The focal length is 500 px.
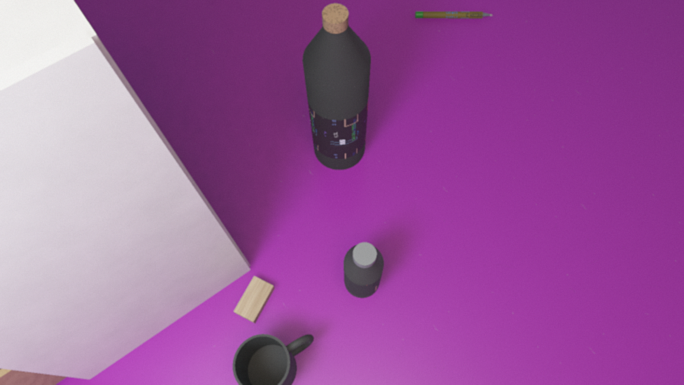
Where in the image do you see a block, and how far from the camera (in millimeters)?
[254, 299], 726 millimeters

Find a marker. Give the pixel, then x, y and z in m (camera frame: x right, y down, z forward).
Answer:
[451, 14], at (0.210, -0.340, 0.948)

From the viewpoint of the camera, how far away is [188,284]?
0.66 metres

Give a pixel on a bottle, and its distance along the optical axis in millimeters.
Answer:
[337,90], 623 millimeters

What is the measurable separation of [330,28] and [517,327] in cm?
49.4

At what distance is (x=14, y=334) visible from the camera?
1.598 ft

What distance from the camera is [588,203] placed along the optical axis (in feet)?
2.62

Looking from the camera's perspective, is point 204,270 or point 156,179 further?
point 204,270

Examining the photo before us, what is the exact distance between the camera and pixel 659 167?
2.705 feet

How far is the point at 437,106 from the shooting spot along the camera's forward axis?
878mm

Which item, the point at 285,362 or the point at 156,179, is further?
the point at 285,362

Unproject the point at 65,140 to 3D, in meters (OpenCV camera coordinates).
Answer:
(-0.188, -0.036, 0.336)

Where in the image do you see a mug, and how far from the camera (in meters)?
(268, 360), 0.704 meters

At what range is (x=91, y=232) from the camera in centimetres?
43.5

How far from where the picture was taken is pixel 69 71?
29.7cm

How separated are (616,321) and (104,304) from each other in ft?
2.27

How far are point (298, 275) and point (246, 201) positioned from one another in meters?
0.15

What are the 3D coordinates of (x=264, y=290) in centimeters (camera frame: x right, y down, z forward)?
(-11.5, 14.5, 73.2)

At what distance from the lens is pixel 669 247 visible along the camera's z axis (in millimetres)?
769

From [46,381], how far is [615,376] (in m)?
0.78

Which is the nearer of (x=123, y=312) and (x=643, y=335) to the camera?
(x=123, y=312)
